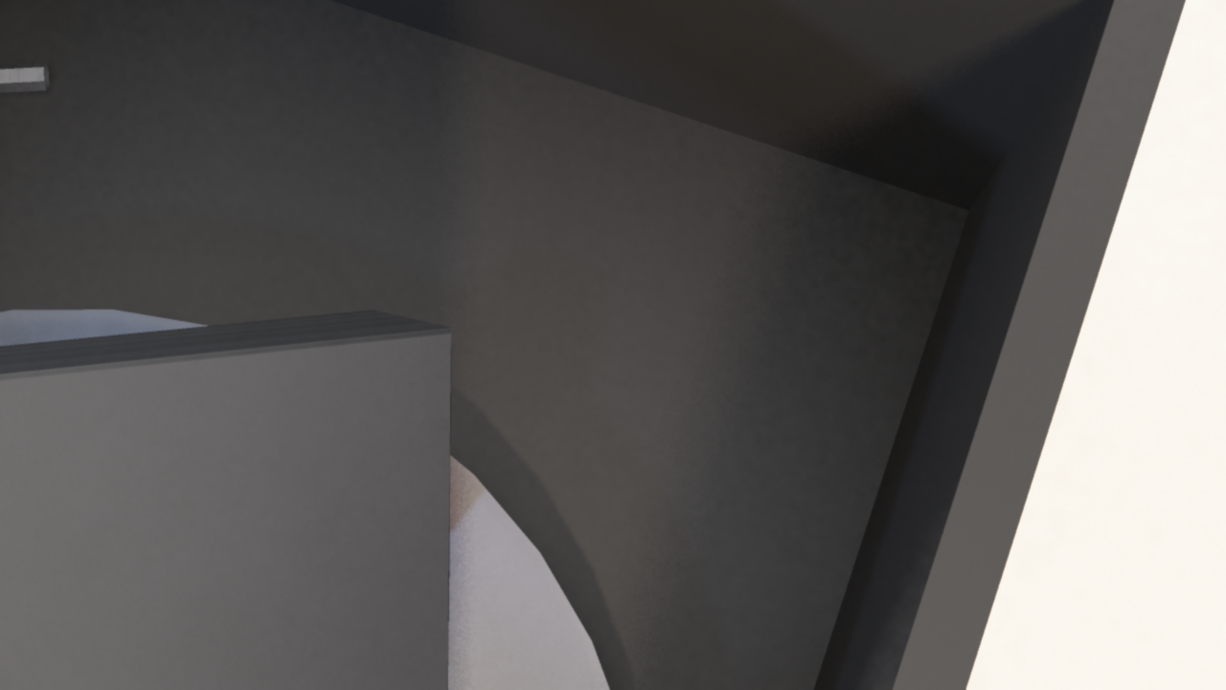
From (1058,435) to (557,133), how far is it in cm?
12.9

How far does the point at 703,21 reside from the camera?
2.153 ft

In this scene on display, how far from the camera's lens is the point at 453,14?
726 mm

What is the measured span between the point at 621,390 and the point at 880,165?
2.95 inches

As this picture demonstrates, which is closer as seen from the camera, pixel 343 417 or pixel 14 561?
pixel 14 561

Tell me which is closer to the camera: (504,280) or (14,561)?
(14,561)

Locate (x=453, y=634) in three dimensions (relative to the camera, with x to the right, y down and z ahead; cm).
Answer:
(-3.4, 6.2, 72.2)

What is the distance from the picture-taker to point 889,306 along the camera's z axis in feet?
2.448

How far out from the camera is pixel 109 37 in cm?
75.3

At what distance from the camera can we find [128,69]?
0.752 metres

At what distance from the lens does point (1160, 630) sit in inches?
29.15

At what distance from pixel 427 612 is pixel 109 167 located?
0.217 metres

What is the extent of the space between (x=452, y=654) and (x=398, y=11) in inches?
5.53

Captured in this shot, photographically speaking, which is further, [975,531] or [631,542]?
[631,542]

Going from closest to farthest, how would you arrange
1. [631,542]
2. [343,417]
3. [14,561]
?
[14,561] < [343,417] < [631,542]

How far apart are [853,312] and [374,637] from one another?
215 mm

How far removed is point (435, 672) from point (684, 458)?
0.182 m

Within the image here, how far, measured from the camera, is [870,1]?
0.599m

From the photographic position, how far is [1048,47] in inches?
23.22

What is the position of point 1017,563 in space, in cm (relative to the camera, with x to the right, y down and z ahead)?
(8.8, 4.8, 74.2)

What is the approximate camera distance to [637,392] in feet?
2.439

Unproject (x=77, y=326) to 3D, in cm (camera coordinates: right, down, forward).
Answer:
(-11.4, -0.4, 72.2)

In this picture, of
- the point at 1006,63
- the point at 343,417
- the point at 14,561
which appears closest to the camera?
the point at 14,561
